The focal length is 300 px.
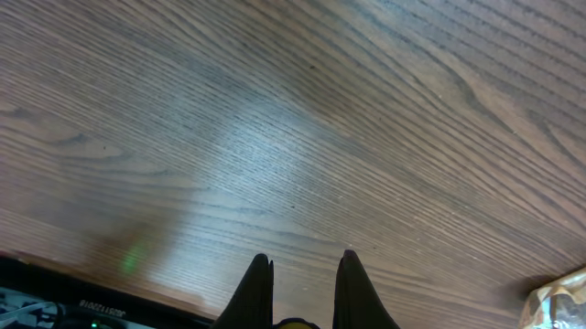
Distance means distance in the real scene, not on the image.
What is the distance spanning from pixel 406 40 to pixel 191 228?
0.218 meters

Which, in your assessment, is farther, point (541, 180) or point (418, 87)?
point (541, 180)

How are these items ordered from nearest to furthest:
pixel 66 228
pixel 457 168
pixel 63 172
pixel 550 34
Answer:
pixel 550 34
pixel 457 168
pixel 63 172
pixel 66 228

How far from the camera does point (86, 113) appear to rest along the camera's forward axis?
0.195 m

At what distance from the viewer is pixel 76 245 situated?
28.5 cm

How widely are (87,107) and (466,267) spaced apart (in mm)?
332

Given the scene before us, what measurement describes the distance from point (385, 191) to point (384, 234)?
4.9cm

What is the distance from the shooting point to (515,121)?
182mm

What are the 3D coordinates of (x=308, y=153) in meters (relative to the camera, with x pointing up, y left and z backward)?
(0.009, -0.010, -0.205)

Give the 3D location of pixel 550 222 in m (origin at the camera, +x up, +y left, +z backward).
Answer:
(-0.045, -0.203, -0.233)

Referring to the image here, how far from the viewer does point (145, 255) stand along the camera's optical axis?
0.288m

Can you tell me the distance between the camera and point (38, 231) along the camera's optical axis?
0.275 m

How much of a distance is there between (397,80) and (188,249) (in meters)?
0.230

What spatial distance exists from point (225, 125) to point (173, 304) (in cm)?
25.8

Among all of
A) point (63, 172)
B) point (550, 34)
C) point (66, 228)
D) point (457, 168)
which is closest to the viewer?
point (550, 34)

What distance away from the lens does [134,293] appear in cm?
33.4

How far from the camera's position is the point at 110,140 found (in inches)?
8.16

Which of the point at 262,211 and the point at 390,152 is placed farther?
the point at 262,211

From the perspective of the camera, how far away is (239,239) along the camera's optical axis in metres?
0.266

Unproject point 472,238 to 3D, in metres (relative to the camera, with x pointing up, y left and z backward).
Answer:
(-0.062, -0.151, -0.248)

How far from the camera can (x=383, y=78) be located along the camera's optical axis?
0.561ft

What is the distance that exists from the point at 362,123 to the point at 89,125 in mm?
183

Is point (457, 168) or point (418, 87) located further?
point (457, 168)
